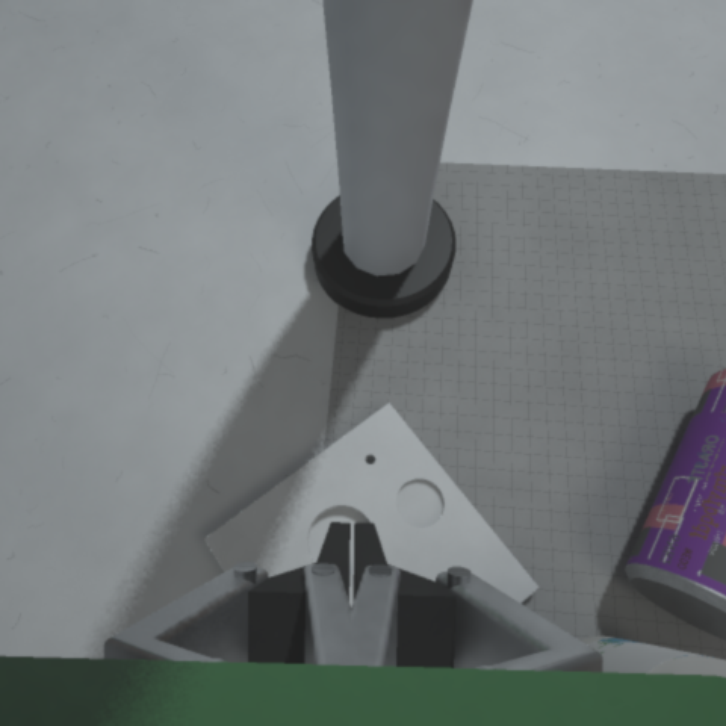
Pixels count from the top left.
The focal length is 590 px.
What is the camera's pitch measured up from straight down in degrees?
21
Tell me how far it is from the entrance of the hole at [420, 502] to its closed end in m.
0.003
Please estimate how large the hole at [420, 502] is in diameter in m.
0.026
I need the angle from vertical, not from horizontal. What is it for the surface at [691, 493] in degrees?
32
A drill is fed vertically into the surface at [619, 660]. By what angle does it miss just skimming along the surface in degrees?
0
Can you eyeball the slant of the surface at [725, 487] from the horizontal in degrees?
36
